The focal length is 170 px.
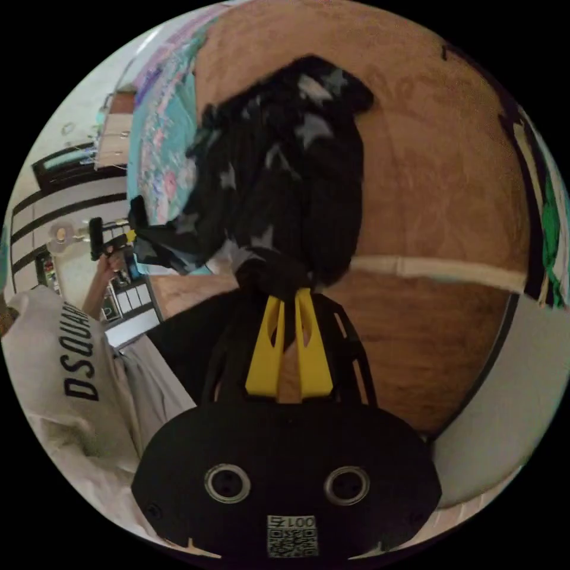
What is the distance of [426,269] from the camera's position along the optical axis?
0.658ft

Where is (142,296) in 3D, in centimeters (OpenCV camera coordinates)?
(-285.7, 11.2, 262.2)

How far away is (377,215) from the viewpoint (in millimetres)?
215

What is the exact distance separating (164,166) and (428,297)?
1.341m

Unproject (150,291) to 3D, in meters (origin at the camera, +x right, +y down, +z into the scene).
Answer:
(-2.757, 0.017, 2.758)

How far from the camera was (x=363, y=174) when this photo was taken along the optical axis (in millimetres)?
204

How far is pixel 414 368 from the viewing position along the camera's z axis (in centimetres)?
79.1

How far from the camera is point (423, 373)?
766 millimetres

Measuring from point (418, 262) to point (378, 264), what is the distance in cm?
6.5

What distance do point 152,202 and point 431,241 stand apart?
1.026 metres

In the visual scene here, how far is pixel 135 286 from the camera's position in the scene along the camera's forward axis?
2.474m

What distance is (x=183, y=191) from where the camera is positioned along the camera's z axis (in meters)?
0.435

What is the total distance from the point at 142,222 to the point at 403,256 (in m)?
1.109

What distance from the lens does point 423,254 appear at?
7.61 inches

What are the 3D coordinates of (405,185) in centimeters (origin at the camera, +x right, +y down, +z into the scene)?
(17.8, -15.6, 17.9)

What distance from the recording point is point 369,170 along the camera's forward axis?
0.649 ft
